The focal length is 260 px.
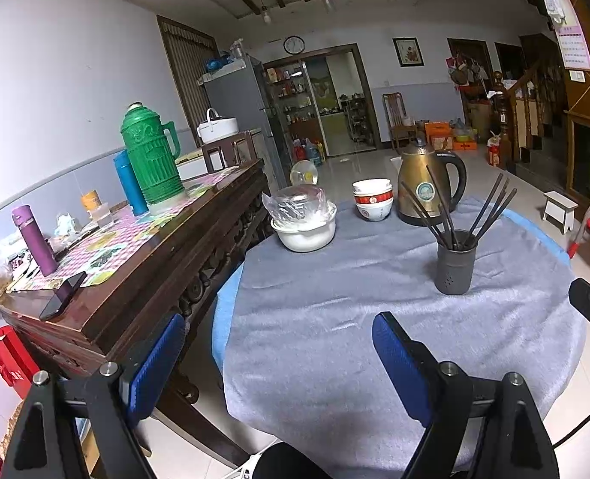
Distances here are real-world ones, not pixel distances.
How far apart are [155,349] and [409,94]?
16.751ft

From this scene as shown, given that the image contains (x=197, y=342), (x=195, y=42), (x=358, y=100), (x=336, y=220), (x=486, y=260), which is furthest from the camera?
(x=358, y=100)

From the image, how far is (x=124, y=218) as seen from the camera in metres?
0.805

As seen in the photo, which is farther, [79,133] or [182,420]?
[79,133]

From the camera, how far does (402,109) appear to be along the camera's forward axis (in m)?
3.965

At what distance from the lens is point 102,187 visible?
126.5 cm

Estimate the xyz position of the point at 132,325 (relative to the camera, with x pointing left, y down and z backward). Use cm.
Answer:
(26.2, 14.0, -35.1)

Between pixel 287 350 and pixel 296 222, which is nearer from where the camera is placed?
pixel 287 350

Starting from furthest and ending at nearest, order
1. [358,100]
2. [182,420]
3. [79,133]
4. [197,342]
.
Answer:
[358,100]
[79,133]
[197,342]
[182,420]

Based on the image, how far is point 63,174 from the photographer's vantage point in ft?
3.183

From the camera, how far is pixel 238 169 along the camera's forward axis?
978 mm

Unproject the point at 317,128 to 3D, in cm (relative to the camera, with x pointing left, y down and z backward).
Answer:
(-44.0, -201.6, -449.6)

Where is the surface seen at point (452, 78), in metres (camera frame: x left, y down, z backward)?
(-2.968, -2.970, -3.544)

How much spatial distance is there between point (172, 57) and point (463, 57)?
15.917 ft

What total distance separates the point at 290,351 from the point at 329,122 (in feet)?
16.528

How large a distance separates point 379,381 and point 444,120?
5.131 meters

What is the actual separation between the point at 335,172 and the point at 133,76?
9.421ft

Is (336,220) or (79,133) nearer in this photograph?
(336,220)

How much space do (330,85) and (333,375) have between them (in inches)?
200.86

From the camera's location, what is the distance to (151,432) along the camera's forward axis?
76.3cm

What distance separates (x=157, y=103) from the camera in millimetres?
1846

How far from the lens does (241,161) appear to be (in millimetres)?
1730

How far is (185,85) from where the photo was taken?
2.328 meters
